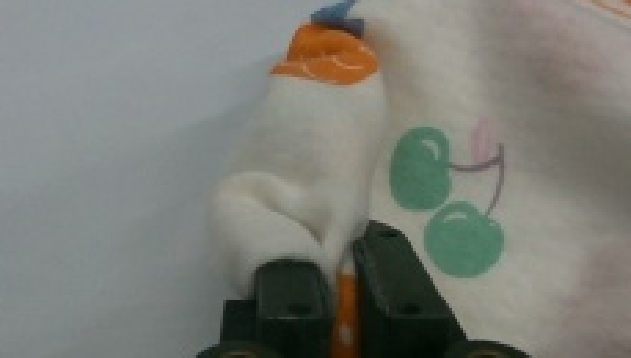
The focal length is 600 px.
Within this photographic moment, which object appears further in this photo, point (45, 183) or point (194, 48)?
point (194, 48)

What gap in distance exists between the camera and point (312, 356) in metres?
0.077

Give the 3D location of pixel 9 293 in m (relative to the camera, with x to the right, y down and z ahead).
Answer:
(-0.057, 0.021, 0.106)

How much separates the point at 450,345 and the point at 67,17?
0.434 ft

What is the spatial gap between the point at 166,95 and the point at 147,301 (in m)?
0.056

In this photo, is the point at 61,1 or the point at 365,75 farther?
the point at 61,1

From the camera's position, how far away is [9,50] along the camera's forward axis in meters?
0.146

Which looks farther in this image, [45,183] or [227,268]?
[45,183]

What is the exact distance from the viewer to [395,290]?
0.085 m

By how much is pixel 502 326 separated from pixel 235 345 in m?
0.060

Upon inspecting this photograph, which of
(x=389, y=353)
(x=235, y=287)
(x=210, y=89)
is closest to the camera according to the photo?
(x=389, y=353)

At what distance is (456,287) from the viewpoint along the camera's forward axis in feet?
0.384

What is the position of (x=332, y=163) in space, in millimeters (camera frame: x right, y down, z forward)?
(3, -2, 106)

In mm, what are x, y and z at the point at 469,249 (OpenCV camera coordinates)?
(31, 14, 121)

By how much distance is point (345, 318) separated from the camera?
9.3cm

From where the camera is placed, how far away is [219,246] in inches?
4.04

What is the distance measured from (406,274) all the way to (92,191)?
71 millimetres

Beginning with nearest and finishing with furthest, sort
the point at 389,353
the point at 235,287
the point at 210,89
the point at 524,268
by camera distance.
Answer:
the point at 389,353
the point at 235,287
the point at 524,268
the point at 210,89

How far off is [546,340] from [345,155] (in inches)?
1.96

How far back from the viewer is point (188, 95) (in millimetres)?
145

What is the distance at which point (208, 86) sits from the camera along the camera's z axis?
0.148m

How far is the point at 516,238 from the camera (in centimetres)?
12.3
